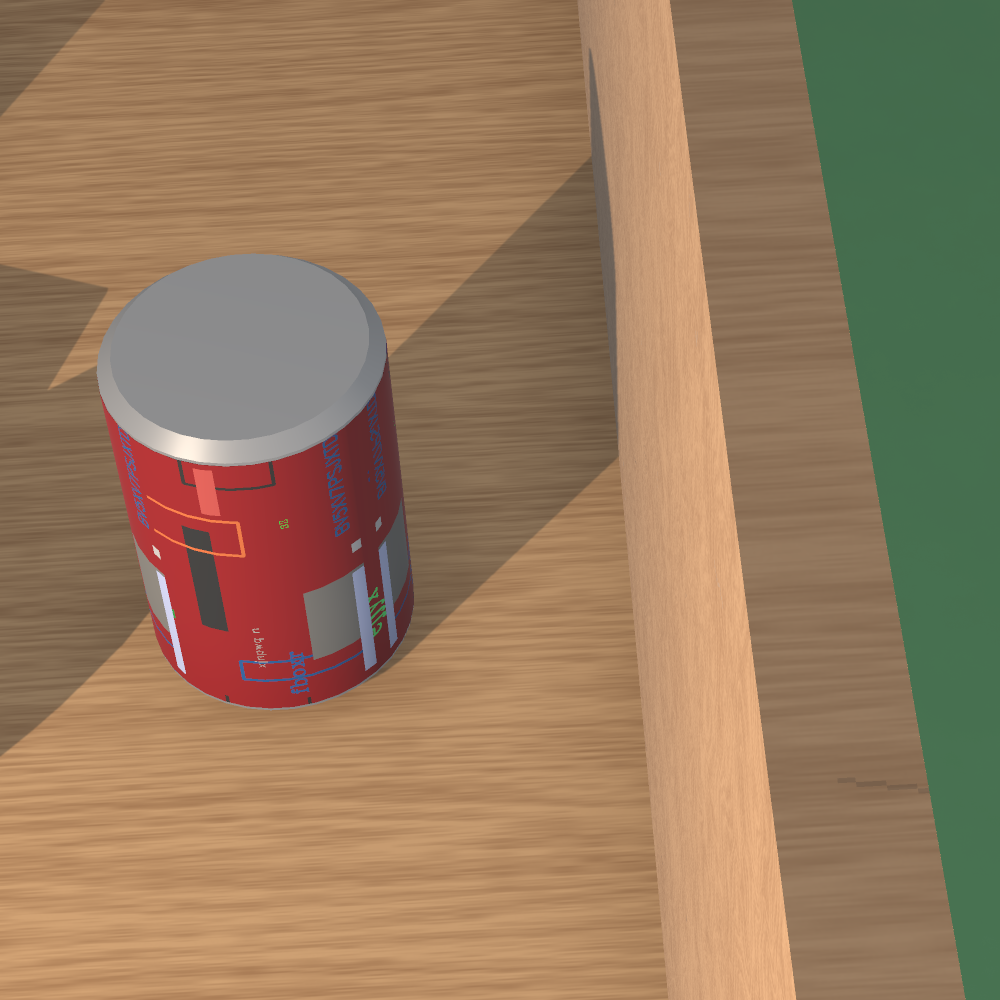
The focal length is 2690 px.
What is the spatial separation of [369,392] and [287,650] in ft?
0.28

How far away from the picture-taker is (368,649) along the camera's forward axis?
735mm

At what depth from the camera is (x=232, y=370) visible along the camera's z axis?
67.6cm

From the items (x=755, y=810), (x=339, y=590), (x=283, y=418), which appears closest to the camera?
(x=755, y=810)

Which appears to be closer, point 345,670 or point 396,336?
point 345,670

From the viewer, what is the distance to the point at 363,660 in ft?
2.42

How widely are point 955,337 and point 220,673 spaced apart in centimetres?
119.3

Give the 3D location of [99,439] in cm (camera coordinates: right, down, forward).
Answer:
(-12.1, -1.8, 81.3)

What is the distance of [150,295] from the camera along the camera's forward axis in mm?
695

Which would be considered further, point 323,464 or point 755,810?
point 323,464

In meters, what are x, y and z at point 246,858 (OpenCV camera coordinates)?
(-0.067, 0.095, 0.712)

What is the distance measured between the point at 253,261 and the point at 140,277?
0.539ft

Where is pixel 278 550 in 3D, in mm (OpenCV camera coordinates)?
(-57, 13, 687)

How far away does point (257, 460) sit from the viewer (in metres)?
0.66

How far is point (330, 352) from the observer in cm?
67.9

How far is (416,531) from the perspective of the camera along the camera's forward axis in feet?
2.57

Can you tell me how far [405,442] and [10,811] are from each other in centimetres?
16.6

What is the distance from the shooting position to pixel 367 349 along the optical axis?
0.68 metres

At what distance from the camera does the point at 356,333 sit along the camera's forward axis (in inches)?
26.88

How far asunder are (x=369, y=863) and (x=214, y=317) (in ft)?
0.49

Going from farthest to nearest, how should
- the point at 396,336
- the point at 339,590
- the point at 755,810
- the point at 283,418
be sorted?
1. the point at 396,336
2. the point at 339,590
3. the point at 283,418
4. the point at 755,810

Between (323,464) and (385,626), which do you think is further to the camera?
(385,626)

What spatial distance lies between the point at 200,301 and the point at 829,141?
52.99 inches
